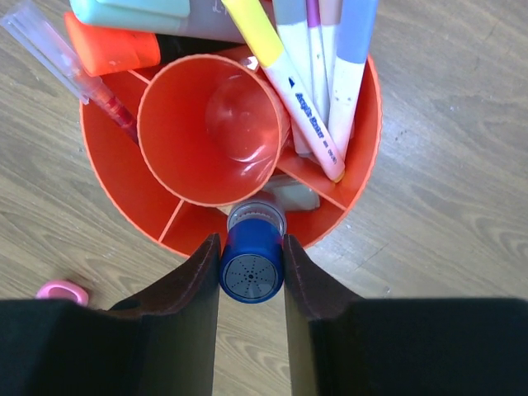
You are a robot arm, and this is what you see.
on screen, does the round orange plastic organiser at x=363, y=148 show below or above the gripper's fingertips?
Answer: above
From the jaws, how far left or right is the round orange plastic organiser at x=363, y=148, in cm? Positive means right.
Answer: +5.7
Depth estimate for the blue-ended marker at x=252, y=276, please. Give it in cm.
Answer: 12.2
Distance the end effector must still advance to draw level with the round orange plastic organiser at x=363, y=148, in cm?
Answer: 4.6
